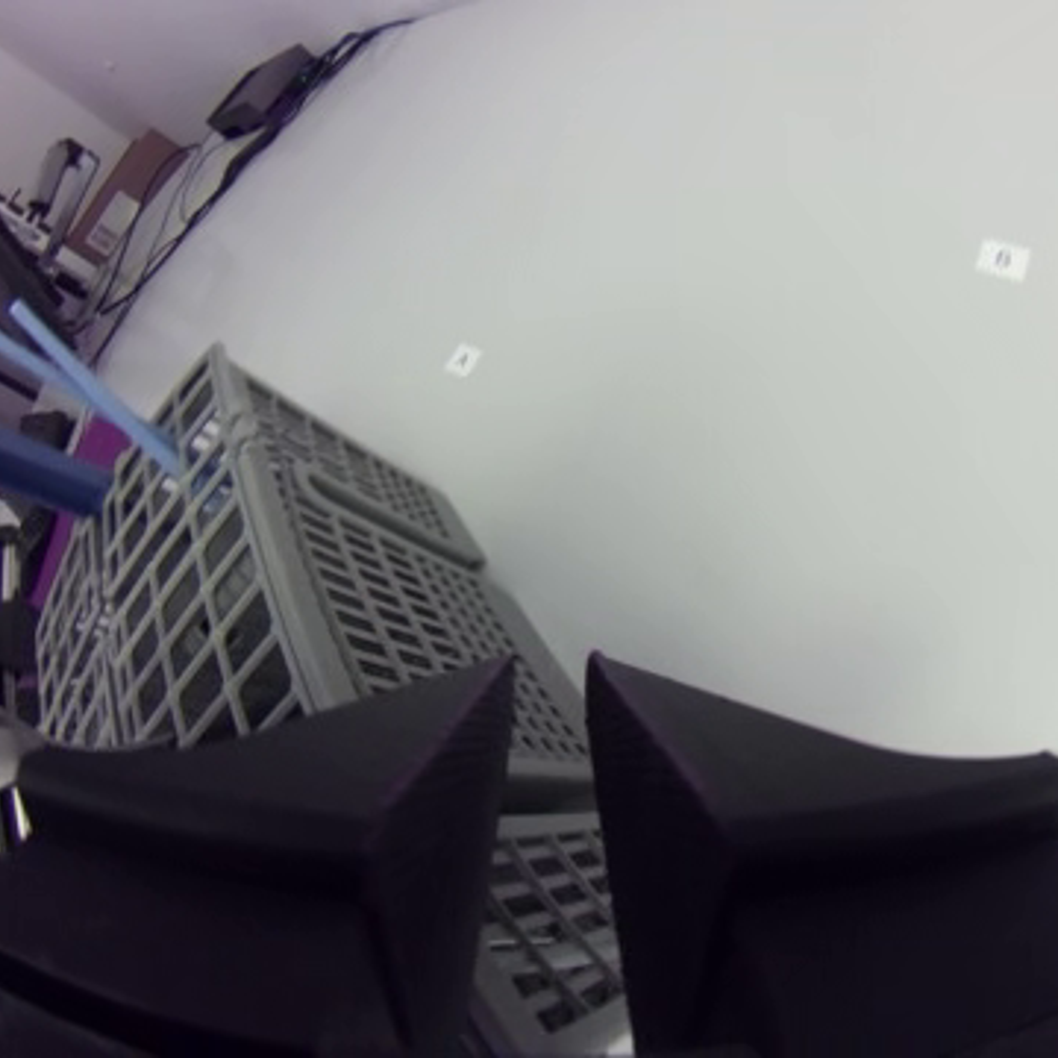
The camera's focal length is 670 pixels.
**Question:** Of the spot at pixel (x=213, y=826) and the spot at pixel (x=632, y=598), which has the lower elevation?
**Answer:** The spot at pixel (x=632, y=598).

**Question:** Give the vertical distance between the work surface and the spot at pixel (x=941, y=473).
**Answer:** 0.0cm.

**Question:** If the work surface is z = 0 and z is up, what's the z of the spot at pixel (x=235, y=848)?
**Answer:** 16.6cm.

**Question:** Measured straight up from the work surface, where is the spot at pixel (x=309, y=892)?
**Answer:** 16.1cm.

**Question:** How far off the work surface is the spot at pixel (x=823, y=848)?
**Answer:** 14.4cm.

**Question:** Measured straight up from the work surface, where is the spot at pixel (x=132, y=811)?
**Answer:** 17.1cm.

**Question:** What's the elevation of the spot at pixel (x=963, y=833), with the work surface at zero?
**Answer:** 13.8cm.

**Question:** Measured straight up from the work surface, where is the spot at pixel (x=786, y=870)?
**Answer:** 14.4cm.

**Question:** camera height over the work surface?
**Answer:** 19.1cm.

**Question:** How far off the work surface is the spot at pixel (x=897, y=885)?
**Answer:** 13.8cm.

